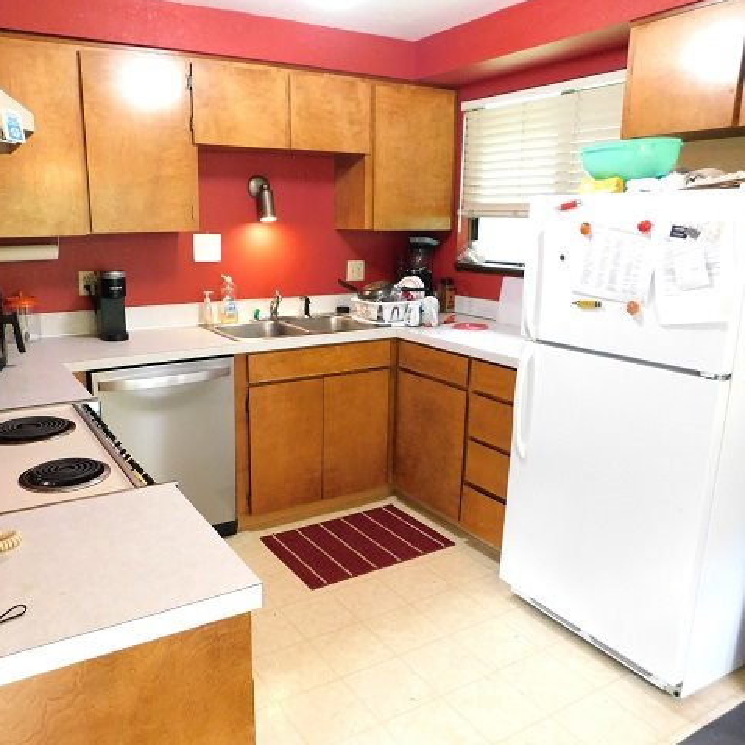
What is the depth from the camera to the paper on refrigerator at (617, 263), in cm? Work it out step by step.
Edges: (581, 258), (652, 272)
Real size parallel to the image plane ≈ 21.5 cm
Size in the image = √((652 - 581)² + (272 - 258)²) = 72 px
Focal length ≈ 660 px
Depth = focal length · real size / size in the image = 660 · 21.5 / 72 = 197.1 cm
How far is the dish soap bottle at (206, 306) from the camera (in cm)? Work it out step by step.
Edges: (207, 290), (207, 325)
Real size parallel to the image plane ≈ 17.7 cm
Size in the image = 325 - 290 = 35 px
Depth = focal length · real size / size in the image = 660 · 17.7 / 35 = 333.8 cm
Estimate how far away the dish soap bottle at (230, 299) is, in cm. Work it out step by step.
Edges: (229, 274), (229, 323)
Real size parallel to the image plane ≈ 24.9 cm
Size in the image = 323 - 274 = 49 px
Depth = focal length · real size / size in the image = 660 · 24.9 / 49 = 335.4 cm
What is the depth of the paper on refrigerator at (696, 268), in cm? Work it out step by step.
Edges: (691, 224), (691, 325)
Real size parallel to the image plane ≈ 27.2 cm
Size in the image = 325 - 224 = 101 px
Depth = focal length · real size / size in the image = 660 · 27.2 / 101 = 177.7 cm
